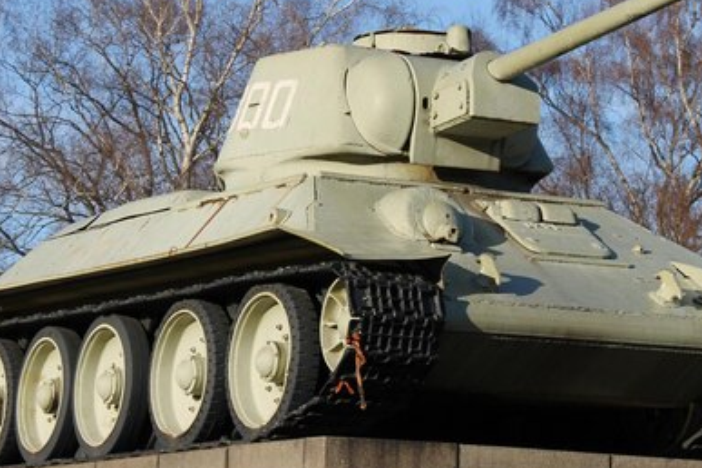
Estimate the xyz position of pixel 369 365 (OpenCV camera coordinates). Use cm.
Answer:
(10, 75, 1208)

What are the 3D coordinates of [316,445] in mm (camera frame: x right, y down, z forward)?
(-193, 1180, 11794)

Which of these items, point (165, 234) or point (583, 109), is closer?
point (165, 234)

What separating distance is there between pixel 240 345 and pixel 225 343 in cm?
11

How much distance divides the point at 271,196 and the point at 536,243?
1.76 m

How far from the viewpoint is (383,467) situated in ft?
39.0

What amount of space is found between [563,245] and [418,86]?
180cm

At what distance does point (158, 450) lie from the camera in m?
14.1

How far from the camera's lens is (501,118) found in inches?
565

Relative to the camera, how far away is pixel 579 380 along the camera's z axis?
1332 centimetres

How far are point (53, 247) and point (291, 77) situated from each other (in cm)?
255

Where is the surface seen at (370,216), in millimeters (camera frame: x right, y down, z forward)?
(127, -109, 13361)

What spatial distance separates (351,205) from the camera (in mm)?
13445

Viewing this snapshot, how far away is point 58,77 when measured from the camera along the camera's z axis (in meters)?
30.0

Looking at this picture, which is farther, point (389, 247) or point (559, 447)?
point (559, 447)

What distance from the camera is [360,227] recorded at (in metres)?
13.1

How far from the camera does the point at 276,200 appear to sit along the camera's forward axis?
13640mm

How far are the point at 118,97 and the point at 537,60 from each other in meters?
17.0

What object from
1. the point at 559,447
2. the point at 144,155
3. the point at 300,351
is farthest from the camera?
the point at 144,155

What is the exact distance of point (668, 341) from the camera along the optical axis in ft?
42.9

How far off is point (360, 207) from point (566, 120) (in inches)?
804

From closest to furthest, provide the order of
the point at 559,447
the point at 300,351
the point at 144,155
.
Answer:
the point at 300,351
the point at 559,447
the point at 144,155

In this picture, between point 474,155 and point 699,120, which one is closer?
point 474,155
